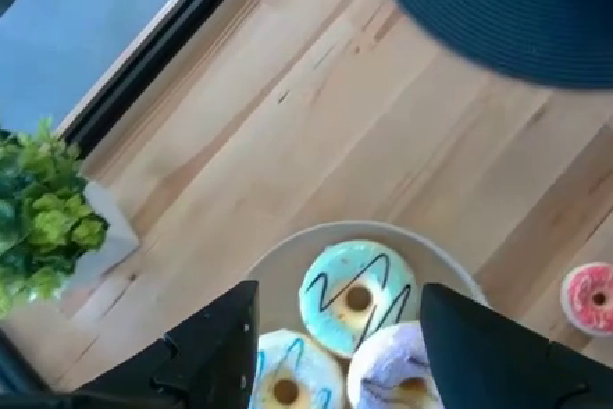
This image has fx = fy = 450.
To crop the white iced donut at pixel column 357, row 292 out of this picture while leaving the red donut at pixel column 599, row 291 in, which edge, left or right, should the crop come from? Answer: left
Passing an item from the spot of the red donut at pixel column 599, row 291 to the spot of the white iced donut at pixel column 357, row 292, which image direction does it move: left or right? Answer: left
